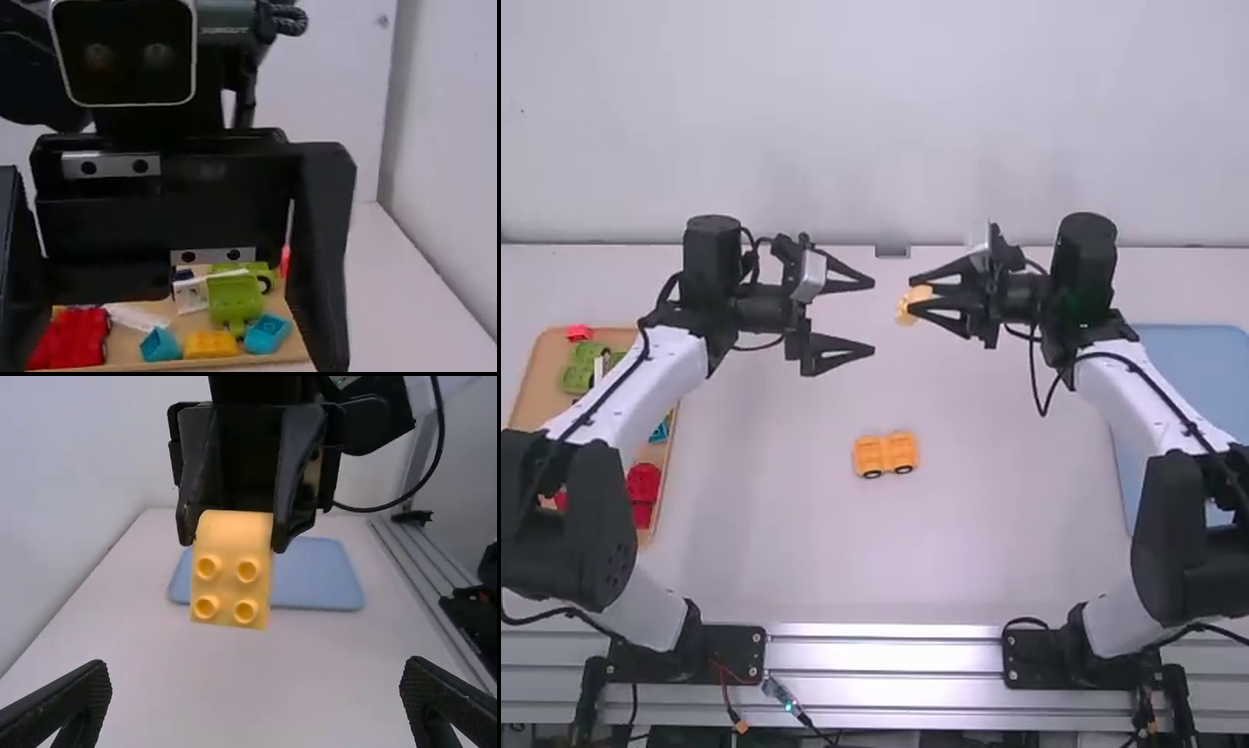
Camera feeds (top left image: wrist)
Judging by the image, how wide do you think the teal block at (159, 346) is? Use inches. Approximately 1.7 in
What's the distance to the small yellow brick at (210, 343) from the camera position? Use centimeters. Approximately 57.0 cm
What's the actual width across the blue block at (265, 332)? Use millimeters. Approximately 39 mm
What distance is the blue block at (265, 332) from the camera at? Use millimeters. Approximately 582 mm
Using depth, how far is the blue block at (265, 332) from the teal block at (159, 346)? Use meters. Approximately 0.119 m
